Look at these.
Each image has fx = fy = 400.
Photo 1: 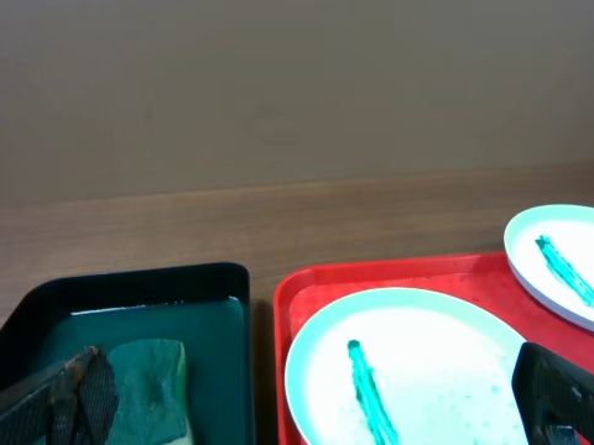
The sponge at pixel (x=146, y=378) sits 273 mm from the camera.
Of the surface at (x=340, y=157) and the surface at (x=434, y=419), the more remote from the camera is the surface at (x=340, y=157).
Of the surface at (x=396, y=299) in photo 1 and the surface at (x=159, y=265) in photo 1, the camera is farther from the surface at (x=159, y=265) in photo 1.
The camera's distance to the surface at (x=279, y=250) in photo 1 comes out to 461 mm.
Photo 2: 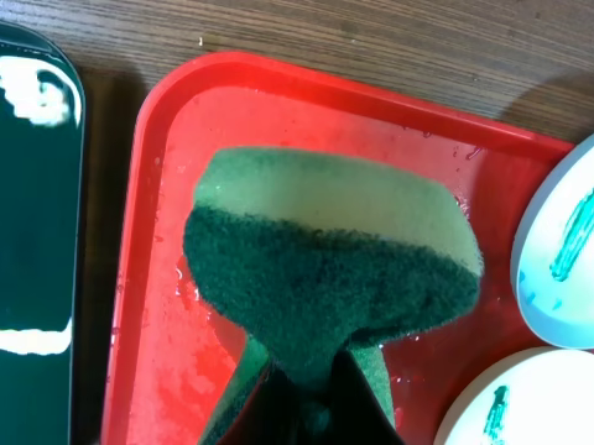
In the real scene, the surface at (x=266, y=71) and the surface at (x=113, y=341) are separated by 162 mm, point to point.
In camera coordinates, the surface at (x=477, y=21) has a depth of 224 mm.
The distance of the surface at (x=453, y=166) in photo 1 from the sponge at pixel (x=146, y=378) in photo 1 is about 555 mm.
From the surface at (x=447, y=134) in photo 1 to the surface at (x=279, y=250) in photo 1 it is 346 mm.
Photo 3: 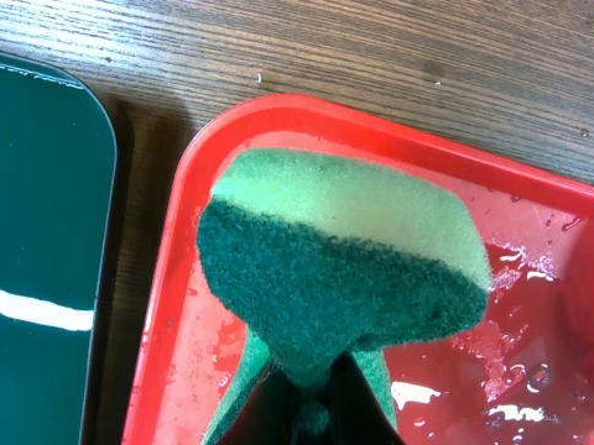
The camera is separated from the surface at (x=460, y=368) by 220 mm.
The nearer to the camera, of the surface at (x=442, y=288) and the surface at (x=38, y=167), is the surface at (x=442, y=288).
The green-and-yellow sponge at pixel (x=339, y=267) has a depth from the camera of 68 mm.
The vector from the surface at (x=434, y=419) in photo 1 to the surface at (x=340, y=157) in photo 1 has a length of 422 mm.
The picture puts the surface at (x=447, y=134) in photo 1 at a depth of 620 mm.
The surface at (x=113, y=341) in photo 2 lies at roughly 219 mm from the camera.
